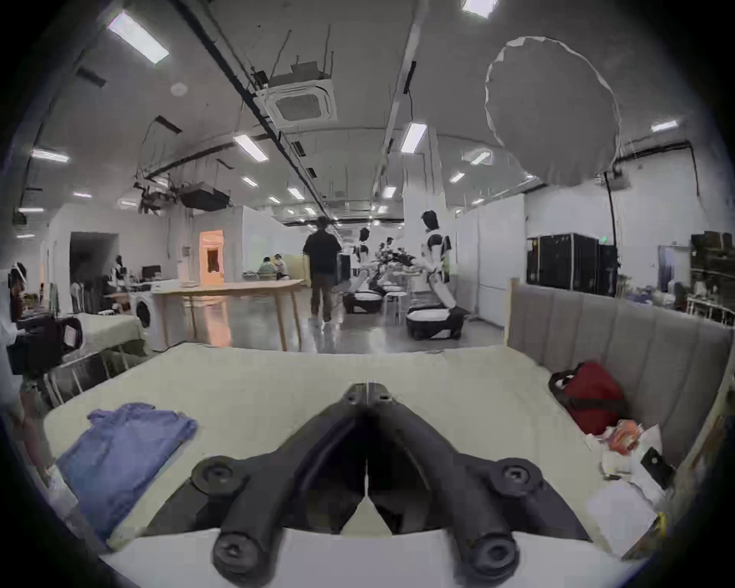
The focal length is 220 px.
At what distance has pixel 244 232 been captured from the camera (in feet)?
20.343

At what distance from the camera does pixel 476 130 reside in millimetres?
4843

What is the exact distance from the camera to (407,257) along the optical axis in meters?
2.310

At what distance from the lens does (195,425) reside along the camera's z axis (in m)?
0.429

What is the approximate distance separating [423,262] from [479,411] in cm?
192.1

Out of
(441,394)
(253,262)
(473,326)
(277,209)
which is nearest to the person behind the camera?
(441,394)

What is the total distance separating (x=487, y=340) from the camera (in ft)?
7.612

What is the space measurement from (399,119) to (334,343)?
6.091 meters

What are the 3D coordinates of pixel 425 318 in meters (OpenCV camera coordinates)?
(0.659, 0.274, 2.411)

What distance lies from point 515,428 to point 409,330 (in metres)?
2.180

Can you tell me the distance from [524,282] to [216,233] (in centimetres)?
837.0

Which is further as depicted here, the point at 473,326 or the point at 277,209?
the point at 277,209

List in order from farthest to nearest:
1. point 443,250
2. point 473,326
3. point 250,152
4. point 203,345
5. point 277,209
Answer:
point 277,209 → point 250,152 → point 473,326 → point 443,250 → point 203,345

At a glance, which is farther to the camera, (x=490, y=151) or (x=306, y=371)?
(x=490, y=151)

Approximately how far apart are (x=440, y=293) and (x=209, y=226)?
777.7 centimetres

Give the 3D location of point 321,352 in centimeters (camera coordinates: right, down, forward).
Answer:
(-49.2, 62.6, 224.2)

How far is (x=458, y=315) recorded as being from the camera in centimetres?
236.9

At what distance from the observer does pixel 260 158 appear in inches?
150.44

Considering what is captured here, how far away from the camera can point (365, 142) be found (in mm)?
6069

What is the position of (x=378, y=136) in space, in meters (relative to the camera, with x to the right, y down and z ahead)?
(0.352, -4.997, 5.712)

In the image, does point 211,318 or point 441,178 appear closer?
point 211,318

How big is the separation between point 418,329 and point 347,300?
170.2 centimetres

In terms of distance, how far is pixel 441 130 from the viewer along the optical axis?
16.857ft
